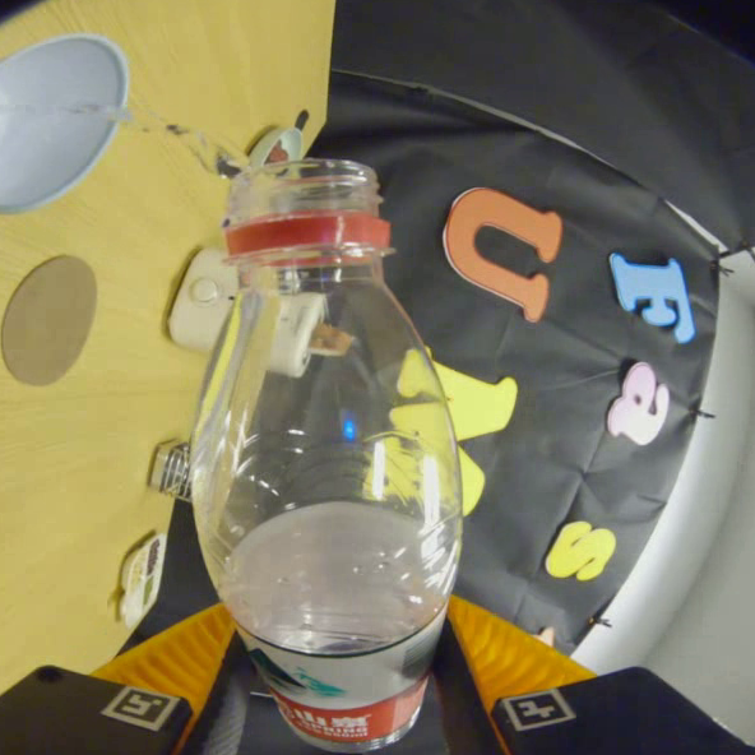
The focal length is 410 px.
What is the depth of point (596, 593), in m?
0.896
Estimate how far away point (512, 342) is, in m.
0.723
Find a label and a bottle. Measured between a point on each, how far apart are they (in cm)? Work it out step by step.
Label: pixel (346, 696), depth ≈ 9.3 cm
Bottle: pixel (323, 441), depth ≈ 7.9 cm
Offset across the image ≈ 8.6 cm
Depth offset = 9.3 - 7.9 = 1.4 cm
Straight-line distance = √(offset across the image² + depth offset²) = √(8.6² + 1.4²) = 8.7 cm
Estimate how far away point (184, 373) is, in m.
0.500
